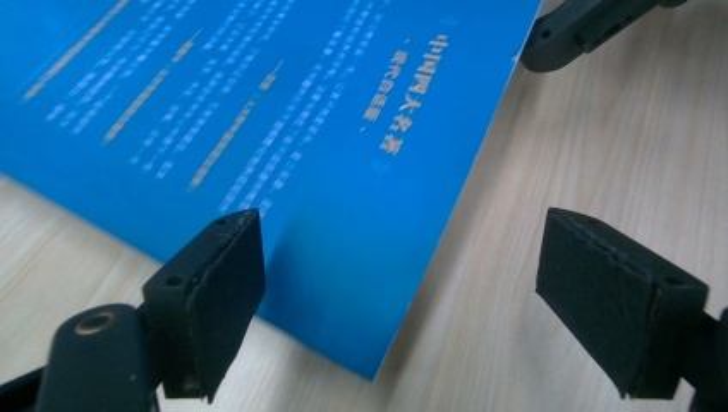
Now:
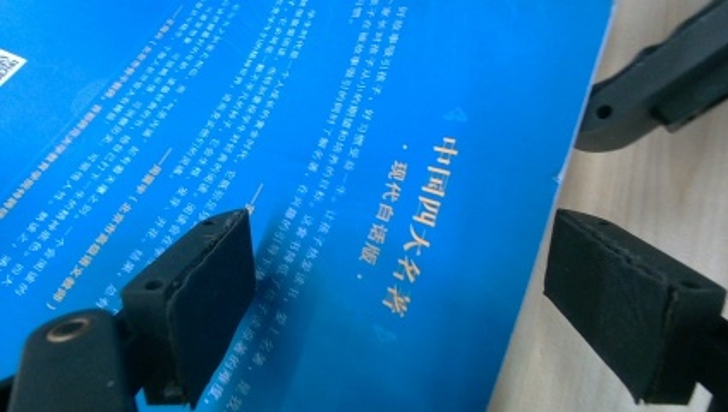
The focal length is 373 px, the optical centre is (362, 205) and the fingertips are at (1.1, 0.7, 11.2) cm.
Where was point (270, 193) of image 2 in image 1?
[289, 68]
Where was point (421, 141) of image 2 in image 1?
[420, 37]
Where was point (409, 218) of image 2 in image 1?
[405, 89]
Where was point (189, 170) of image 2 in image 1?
[218, 46]
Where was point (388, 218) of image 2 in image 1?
[389, 89]
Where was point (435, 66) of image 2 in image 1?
out of view
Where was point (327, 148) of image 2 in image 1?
[340, 39]
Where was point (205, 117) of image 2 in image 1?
[231, 6]
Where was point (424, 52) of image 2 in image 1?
out of view
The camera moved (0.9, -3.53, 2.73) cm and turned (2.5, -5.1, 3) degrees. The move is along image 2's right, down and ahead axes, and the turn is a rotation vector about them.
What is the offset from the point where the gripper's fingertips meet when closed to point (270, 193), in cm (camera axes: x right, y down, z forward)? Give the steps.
In image 1: (289, 68)
Lens distortion: small
Without the rotation = (289, 68) rotated by (-2.5, 5.1, -3) degrees = (317, 91)
Shift in y = 91 − 193 = -102 px
Pixels from centre = 91 − 205 = -114 px
Depth = (focal length × move down − pixels from centre × move ahead) / shift = (373 × (-3.53) − (-114) × 2.73) / (-102) = (-1316.69 − (-311.22)) / (-102) = -1005.47 / (-102) = 9.9 cm
Right of the camera = (x − centre x) × depth / focal length = (270 − 362) × 9.9 / 373 = -2.4 cm
Down from the camera = (y − centre y) × depth / focal length = (193 − 205) × 9.9 / 373 = -0.3 cm
Offset = (right, down, depth) − fingertips = (-2.4, -0.3, 9.9) − (1.1, 0.7, 11.2) = (-3.5, -1.0, -1.3) cm
Between the fingers? maybe
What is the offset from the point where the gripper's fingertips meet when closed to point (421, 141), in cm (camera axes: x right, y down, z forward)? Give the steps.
In image 1: (420, 37)
Lens distortion: small
Without the rotation = (420, 37) rotated by (-2.5, 5.1, -3) degrees = (445, 50)
Shift in y = 50 − 141 = -91 px
Pixels from centre = 50 − 205 = -155 px
Depth = (focal length × move down − pixels from centre × move ahead) / shift = (373 × (-3.53) − (-155) × 2.73) / (-91) = (-1316.69 − (-423.15)) / (-91) = -893.54 / (-91) = 9.8 cm
Right of the camera = (x − centre x) × depth / focal length = (421 − 362) × 9.8 / 373 = 1.6 cm
Down from the camera = (y − centre y) × depth / focal length = (141 − 205) × 9.8 / 373 = -1.7 cm
Offset = (right, down, depth) − fingertips = (1.6, -1.7, 9.8) − (1.1, 0.7, 11.2) = (0.5, -2.4, -1.4) cm
Between the fingers? no
